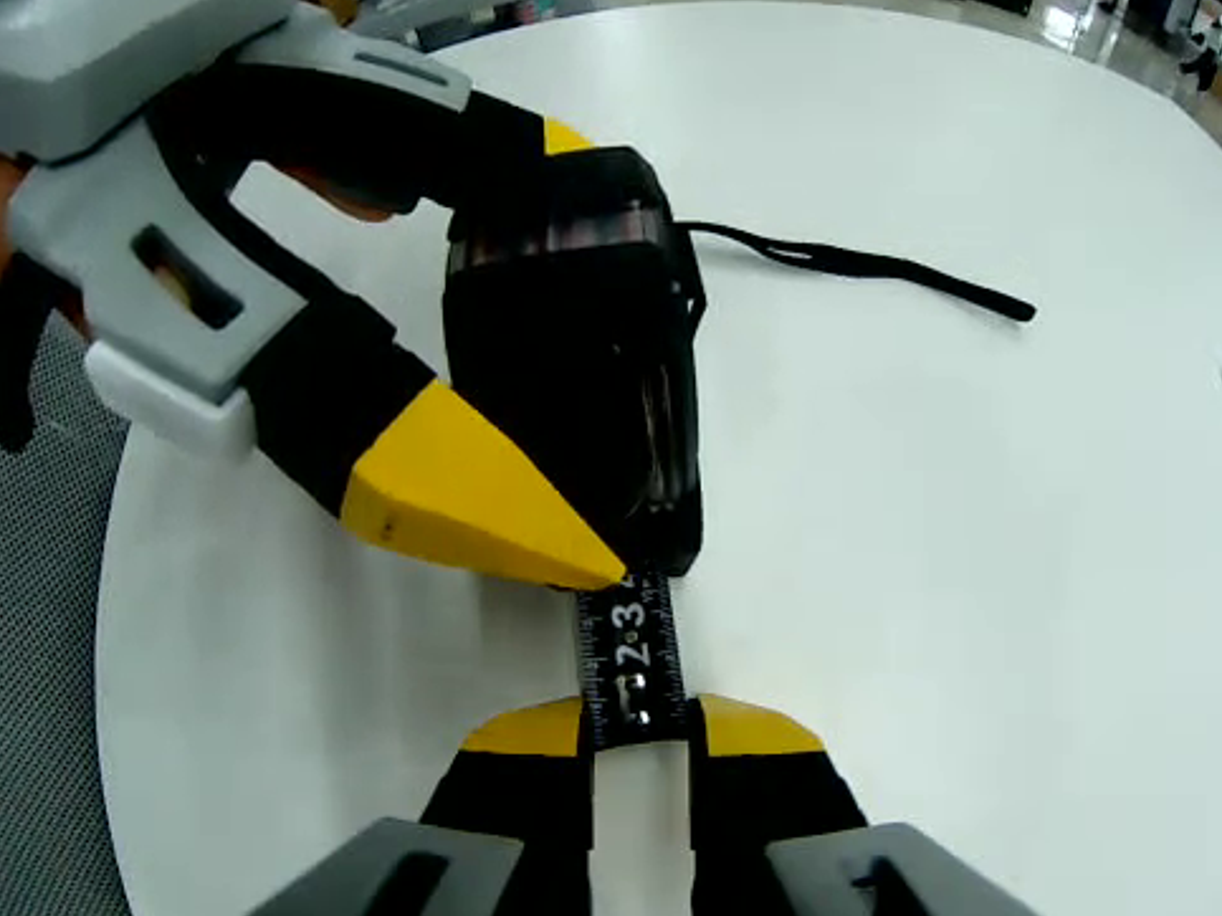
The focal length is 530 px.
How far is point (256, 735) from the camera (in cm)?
12.0
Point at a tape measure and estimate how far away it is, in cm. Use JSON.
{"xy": [631, 676], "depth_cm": 11.2}
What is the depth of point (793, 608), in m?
0.13
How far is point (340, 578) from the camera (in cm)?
14.4
